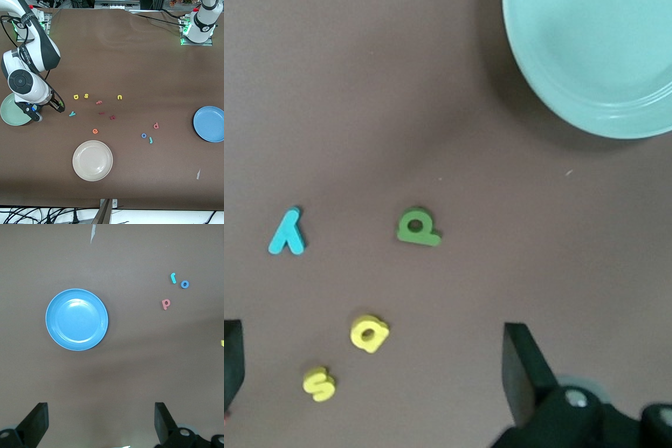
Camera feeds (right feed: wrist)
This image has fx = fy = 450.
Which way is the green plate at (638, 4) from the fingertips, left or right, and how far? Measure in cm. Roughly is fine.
17 centimetres to the right
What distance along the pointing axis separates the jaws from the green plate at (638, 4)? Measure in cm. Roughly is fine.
roughly 17 centimetres
